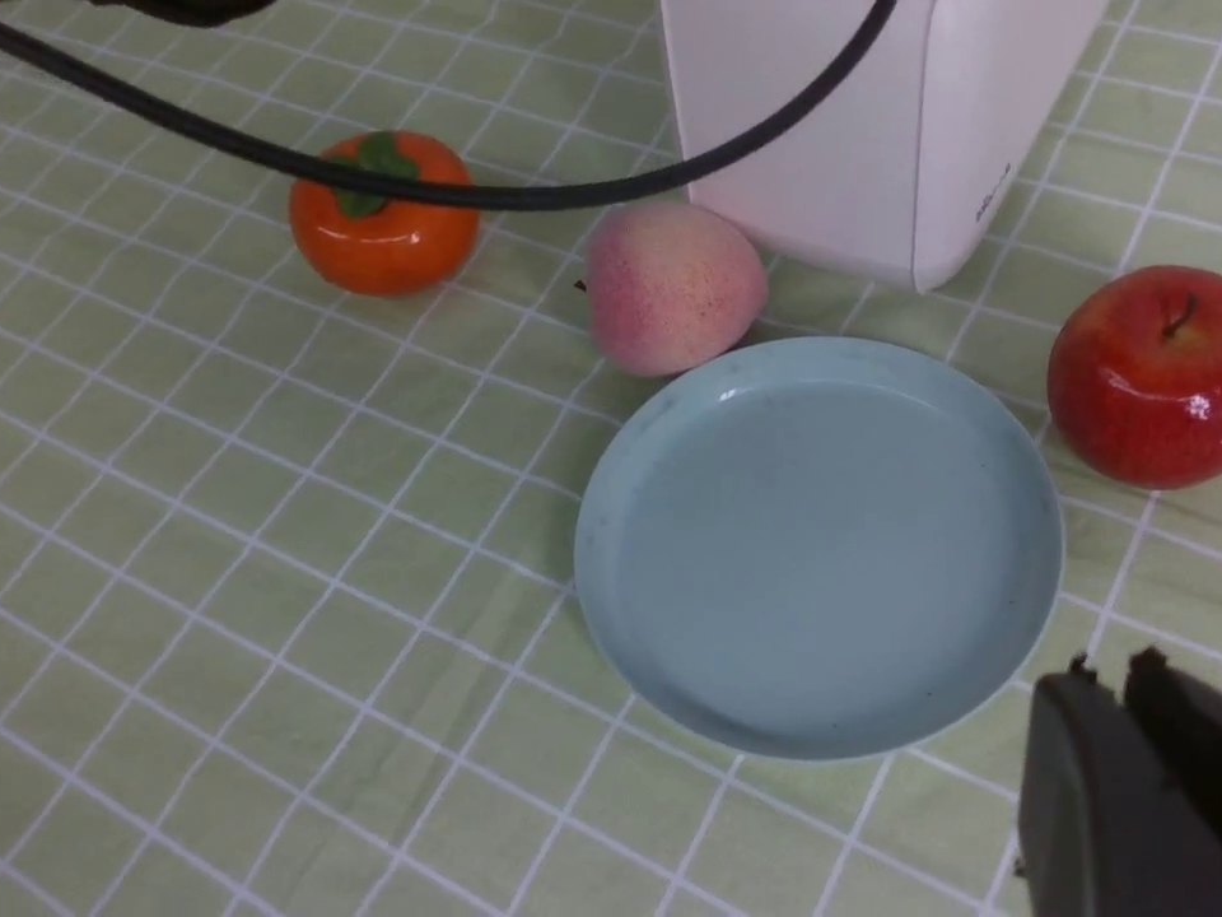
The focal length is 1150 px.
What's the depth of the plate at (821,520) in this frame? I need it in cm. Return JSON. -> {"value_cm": 46.7}
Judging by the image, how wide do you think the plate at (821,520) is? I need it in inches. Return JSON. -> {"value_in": 7.4}
